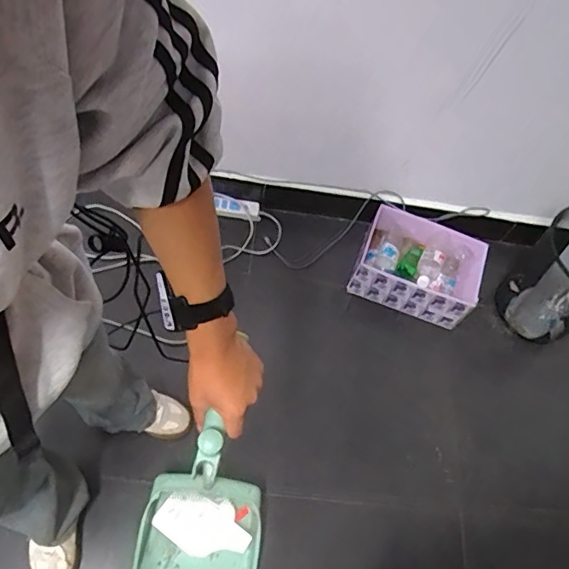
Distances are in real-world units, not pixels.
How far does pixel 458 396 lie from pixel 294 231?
0.69 meters

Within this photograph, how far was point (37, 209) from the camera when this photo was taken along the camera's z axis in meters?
0.31

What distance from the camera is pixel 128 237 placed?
73.0 cm

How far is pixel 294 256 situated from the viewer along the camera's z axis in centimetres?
168.6

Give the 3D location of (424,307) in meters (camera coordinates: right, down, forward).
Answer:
(0.392, 0.063, 1.456)

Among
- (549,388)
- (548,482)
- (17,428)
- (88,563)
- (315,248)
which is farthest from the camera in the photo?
(315,248)

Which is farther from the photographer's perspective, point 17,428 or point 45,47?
point 17,428

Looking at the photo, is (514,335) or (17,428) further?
(514,335)

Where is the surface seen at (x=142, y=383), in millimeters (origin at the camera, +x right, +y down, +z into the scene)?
(-336, 235, 1233)

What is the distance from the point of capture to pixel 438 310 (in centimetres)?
146.4

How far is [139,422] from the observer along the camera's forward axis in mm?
1216

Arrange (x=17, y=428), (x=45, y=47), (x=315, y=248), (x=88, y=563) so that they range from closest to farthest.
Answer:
(x=45, y=47) → (x=17, y=428) → (x=88, y=563) → (x=315, y=248)

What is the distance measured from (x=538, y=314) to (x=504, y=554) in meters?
0.70

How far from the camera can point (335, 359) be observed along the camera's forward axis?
4.873 feet

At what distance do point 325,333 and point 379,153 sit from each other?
0.54 meters

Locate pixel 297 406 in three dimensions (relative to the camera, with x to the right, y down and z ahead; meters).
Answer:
(0.035, 0.327, 1.393)

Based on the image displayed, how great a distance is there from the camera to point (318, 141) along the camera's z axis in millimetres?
1475

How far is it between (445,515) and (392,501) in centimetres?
13.1

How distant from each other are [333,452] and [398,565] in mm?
290

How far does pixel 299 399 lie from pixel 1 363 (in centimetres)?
102.9

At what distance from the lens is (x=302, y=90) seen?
53.40 inches

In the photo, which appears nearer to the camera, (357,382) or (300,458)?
(300,458)

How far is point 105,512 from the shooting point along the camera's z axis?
47.30 inches
